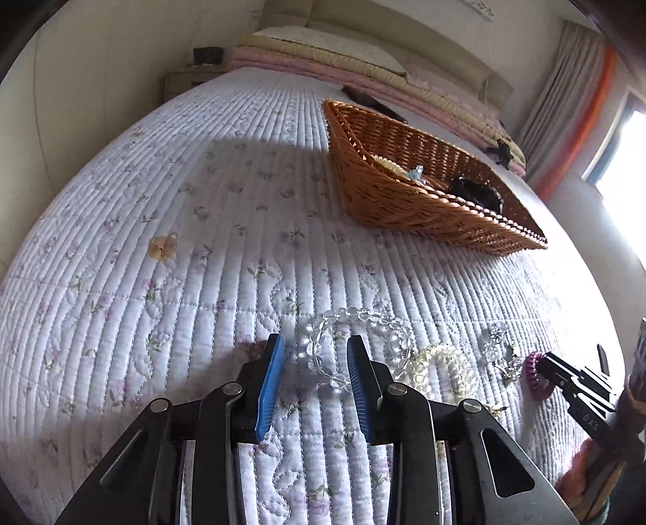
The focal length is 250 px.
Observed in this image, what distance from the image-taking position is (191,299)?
12.4 cm

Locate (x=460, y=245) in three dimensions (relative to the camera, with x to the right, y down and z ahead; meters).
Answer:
(0.151, -0.033, 0.233)

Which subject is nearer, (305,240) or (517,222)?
(305,240)

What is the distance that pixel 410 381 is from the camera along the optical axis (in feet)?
0.424

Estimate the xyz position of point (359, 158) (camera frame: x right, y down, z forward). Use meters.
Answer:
(0.026, -0.075, 0.144)

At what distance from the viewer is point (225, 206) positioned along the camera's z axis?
173 mm

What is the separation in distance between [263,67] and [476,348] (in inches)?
43.70

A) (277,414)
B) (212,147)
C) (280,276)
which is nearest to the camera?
(277,414)

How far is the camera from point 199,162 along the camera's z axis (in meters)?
0.200

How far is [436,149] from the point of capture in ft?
0.940

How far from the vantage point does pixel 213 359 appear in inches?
4.31

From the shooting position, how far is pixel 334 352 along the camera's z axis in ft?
0.428

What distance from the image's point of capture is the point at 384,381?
0.082 meters

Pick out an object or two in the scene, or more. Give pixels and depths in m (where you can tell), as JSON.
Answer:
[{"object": "clear crystal bead bracelet", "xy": [355, 318]}, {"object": "black clip", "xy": [475, 192], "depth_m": 0.248}, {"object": "cream spiral hair tie", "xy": [445, 364]}]

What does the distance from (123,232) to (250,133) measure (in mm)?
201

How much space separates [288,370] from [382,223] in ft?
0.451

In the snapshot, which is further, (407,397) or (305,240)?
(305,240)

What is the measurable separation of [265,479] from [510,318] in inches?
9.74
